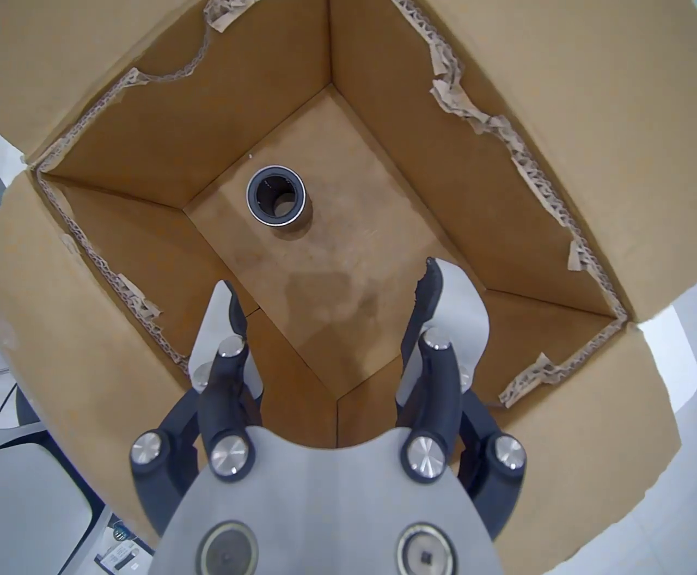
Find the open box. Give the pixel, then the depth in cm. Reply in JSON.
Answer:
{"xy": [136, 136], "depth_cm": 17.0}

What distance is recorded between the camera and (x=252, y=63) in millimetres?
184

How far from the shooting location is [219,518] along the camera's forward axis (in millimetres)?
48

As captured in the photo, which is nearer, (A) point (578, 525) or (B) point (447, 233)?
(A) point (578, 525)

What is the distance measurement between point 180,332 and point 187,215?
176 millimetres

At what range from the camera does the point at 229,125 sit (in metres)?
0.226

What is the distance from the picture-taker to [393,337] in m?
0.298

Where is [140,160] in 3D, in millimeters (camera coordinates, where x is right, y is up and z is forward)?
(-150, 88, 191)

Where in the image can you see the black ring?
[275, 194]

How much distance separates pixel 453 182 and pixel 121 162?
0.251 metres

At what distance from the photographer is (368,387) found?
0.287 metres

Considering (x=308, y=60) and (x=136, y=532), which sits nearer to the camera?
(x=136, y=532)

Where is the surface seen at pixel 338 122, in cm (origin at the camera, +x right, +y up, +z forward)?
(0.1, 16.7, 27.7)

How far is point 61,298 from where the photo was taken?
0.467 ft

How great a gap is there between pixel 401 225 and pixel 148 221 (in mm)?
240

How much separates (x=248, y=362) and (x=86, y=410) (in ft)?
0.493

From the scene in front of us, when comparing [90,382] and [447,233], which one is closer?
[90,382]

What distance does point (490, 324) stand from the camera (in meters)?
0.230

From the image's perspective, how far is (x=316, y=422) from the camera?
9.22 inches
